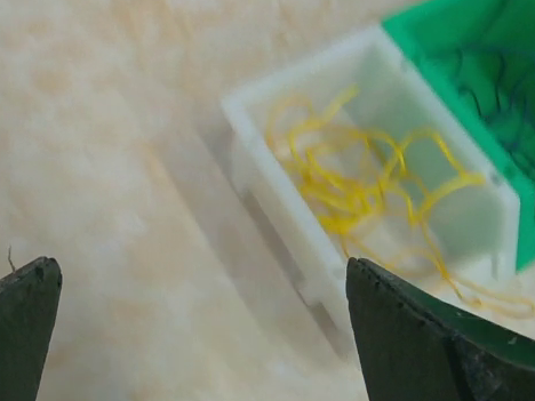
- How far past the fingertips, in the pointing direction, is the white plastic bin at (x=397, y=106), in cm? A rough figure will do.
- 18cm
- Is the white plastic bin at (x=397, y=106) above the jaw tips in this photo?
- yes
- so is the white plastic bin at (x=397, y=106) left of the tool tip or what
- no
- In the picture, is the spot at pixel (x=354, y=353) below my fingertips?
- yes
